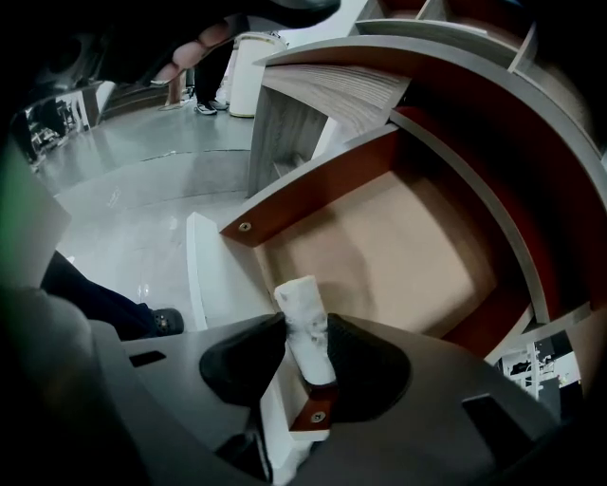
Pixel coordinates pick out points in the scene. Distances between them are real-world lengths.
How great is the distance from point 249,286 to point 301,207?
92 mm

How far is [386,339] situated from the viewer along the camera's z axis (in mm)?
55

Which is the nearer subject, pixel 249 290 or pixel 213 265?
pixel 213 265

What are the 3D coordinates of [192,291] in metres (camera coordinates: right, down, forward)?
(-0.079, 0.034, 0.081)

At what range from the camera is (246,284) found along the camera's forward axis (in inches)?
5.03

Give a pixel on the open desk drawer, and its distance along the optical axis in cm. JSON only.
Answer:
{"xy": [379, 241], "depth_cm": 12.9}

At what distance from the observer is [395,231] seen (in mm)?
125

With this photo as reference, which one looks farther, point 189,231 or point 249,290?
point 249,290

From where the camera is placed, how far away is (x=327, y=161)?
0.343ft

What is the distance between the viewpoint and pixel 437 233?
109 millimetres

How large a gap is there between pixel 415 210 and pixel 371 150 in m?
0.073

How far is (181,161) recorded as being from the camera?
51.8cm

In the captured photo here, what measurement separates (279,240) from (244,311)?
0.277ft

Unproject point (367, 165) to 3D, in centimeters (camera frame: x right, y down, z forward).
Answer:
(5.9, -7.5, 12.2)

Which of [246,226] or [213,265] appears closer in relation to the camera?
[213,265]

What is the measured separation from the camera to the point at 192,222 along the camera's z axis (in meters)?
0.099

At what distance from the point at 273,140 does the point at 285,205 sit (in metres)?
0.645

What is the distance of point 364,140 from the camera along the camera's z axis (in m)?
0.100
